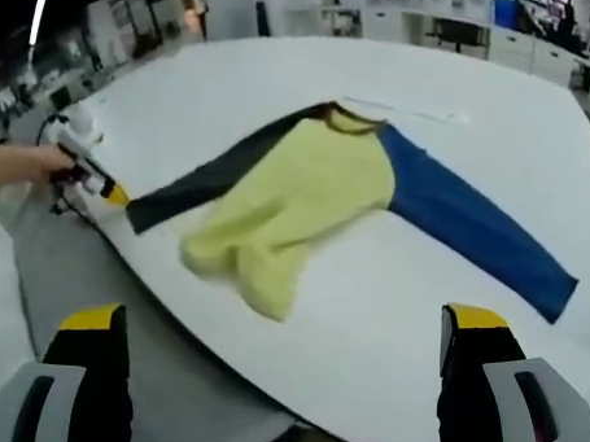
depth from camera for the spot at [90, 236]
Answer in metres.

0.427 metres

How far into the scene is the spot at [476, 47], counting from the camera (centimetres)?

212.2 centimetres

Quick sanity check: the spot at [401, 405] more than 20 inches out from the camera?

No

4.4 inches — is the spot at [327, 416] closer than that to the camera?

No

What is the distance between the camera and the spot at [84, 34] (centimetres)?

348.0 centimetres

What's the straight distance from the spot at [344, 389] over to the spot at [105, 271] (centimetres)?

38.9 centimetres

